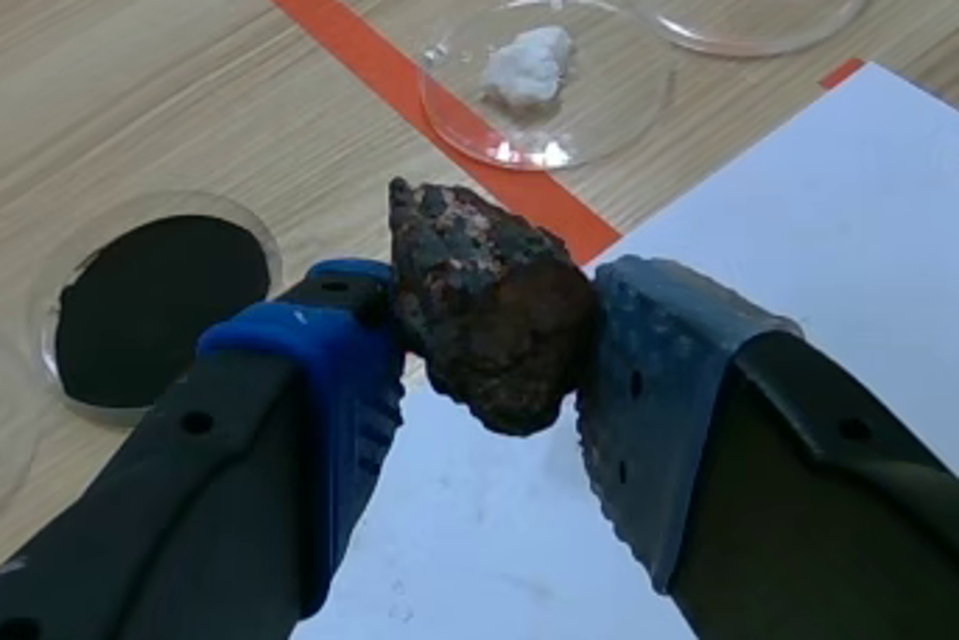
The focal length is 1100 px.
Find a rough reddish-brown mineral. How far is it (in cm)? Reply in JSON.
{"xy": [496, 306], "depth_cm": 13.7}
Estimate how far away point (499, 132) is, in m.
0.391
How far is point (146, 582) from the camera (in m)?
0.083
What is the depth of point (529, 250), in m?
0.140
